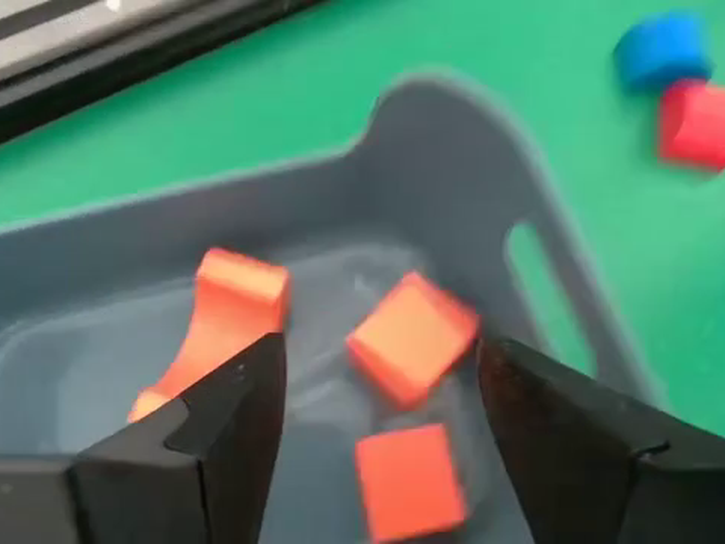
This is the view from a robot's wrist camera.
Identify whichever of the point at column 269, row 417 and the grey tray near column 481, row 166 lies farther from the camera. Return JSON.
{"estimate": "grey tray near column 481, row 166"}

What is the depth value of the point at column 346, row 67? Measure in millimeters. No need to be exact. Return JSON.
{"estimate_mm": 230}

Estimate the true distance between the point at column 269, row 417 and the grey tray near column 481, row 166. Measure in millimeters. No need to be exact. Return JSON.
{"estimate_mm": 94}

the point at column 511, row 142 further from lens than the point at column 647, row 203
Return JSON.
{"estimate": false}

